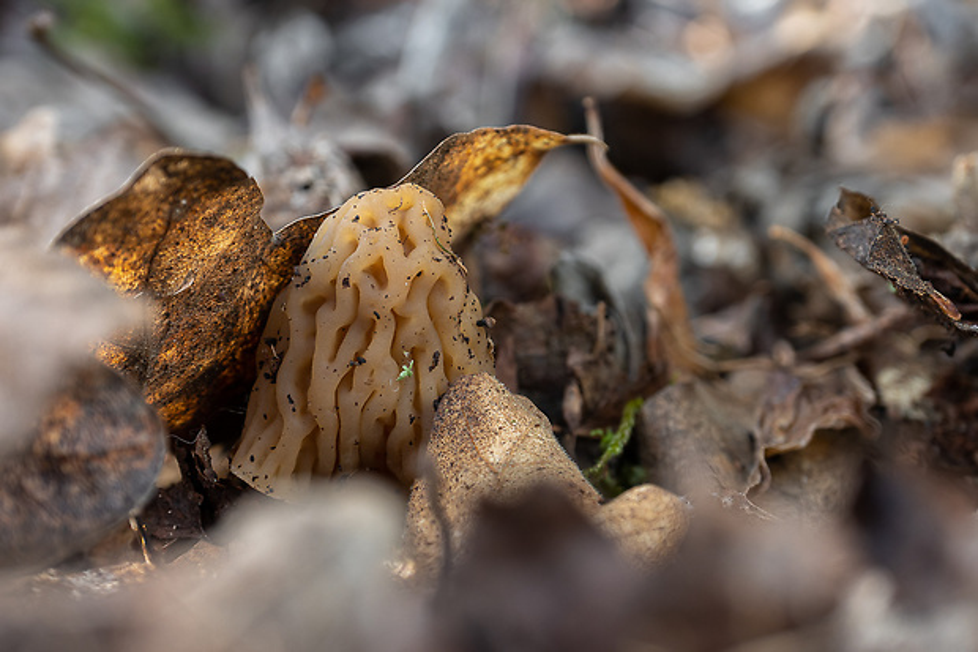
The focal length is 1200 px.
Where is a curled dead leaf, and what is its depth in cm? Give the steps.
Location: (245, 259)
Endpoints: (103, 349), (586, 136)
Span in pixels = √((586 − 103)² + (349 − 136)²) = 528 px
Physical span ≈ 5.5 cm
Distance = focal length × physical span / span in pixels = 1200 × 5.5 / 528 = 12.5 cm
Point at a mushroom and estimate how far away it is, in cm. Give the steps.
Location: (362, 346)
Endpoints: (283, 494), (437, 201)
Span in pixels = √((437 − 283)² + (494 − 201)²) = 331 px
Physical span ≈ 3.6 cm
Distance = focal length × physical span / span in pixels = 1200 × 3.6 / 331 = 13.1 cm
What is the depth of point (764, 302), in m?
0.19
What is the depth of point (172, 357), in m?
0.12
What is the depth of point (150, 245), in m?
0.12
